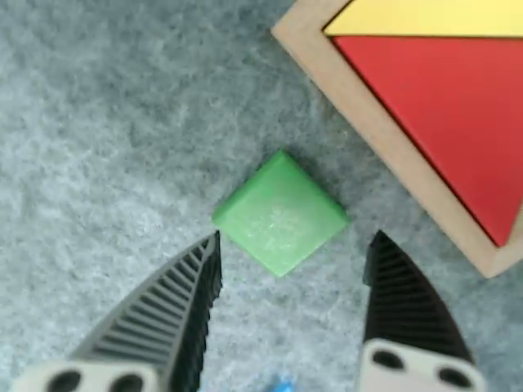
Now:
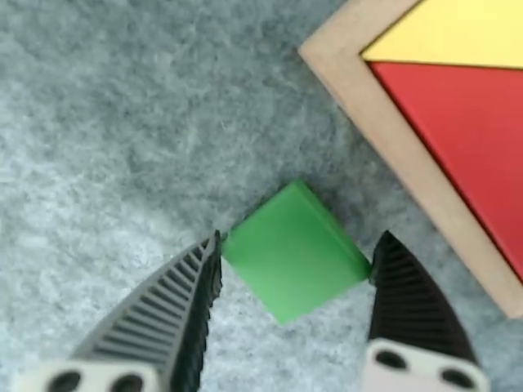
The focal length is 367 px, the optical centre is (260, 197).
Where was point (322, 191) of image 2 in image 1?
[302, 159]
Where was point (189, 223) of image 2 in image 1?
[185, 193]
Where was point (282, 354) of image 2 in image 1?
[276, 319]
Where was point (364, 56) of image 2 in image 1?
[326, 32]
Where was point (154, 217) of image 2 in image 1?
[154, 188]
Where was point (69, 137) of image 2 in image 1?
[79, 117]
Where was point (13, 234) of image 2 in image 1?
[32, 207]
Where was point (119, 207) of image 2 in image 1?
[123, 179]
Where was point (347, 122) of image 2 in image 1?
[319, 94]
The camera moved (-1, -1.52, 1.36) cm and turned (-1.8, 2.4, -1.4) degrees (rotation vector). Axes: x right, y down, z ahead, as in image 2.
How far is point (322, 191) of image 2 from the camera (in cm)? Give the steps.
Same point in image 1: (302, 159)
Lens distortion: small
Corrected for the turn = (302, 159) rotated by (1.8, -2.4, 1.4) degrees = (288, 148)
Shift in y = 148 - 191 = -43 px
Pixels from centre = 148 - 197 = -49 px
Depth = (focal length * move down - pixels from centre * move ahead) / shift = (367 * (-1.52) - (-49) * 1.36) / (-43) = (-557.84 - (-66.64)) / (-43) = -491.2 / (-43) = 11.4 cm
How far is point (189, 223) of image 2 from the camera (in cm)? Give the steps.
Same point in image 1: (185, 193)
Lens distortion: small
Corrected for the turn = (185, 193) rotated by (1.8, -2.4, 1.4) degrees = (169, 179)
Shift in y = 179 - 223 = -44 px
Pixels from centre = 179 - 197 = -18 px
Depth = (focal length * move down - pixels from centre * move ahead) / shift = (367 * (-1.52) - (-18) * 1.36) / (-44) = (-557.84 - (-24.48)) / (-44) = -533.36 / (-44) = 12.1 cm
